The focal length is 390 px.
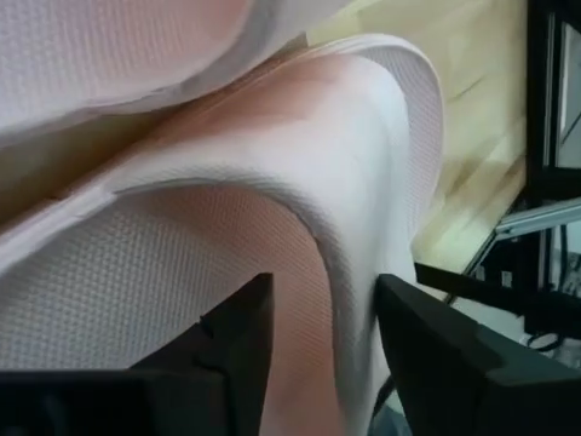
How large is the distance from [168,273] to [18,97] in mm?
74

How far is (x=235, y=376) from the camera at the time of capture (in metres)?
0.061

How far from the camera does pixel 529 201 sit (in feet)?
1.692

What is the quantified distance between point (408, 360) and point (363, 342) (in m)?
0.021

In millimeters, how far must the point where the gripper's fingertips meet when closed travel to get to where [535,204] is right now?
512

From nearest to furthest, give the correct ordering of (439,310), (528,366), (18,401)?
(18,401)
(528,366)
(439,310)

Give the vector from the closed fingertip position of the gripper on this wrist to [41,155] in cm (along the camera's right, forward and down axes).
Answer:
(-8.9, 1.5, -4.0)

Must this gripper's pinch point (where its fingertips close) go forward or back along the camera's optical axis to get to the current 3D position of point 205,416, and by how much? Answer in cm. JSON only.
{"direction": "back", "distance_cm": 6.2}

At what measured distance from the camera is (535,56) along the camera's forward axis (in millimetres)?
455

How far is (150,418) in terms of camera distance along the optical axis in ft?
0.115

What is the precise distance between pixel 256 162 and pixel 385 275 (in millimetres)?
45

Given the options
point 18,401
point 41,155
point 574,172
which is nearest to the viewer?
point 18,401

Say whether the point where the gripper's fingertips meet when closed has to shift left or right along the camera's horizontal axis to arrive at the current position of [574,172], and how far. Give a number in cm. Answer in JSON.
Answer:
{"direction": "right", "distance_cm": 34.4}

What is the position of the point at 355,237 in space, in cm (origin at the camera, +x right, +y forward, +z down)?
(1.6, 9.4, 0.5)

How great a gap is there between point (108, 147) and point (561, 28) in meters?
0.516

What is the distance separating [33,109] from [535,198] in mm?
565

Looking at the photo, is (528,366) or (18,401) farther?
(528,366)

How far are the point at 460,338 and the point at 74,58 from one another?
12.3 centimetres

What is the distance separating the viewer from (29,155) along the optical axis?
12.2 centimetres

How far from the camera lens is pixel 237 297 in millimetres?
87

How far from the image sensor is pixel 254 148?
0.092 metres

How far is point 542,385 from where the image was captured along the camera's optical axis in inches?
1.80

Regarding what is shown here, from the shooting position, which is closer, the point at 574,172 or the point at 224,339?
the point at 224,339

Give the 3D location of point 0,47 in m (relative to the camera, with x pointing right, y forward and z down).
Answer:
(-0.075, 0.101, -0.044)

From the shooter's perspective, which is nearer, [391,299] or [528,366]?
[528,366]

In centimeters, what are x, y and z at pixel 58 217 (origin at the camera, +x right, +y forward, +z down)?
(-6.8, 11.4, 0.0)

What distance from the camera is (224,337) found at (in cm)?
6.7
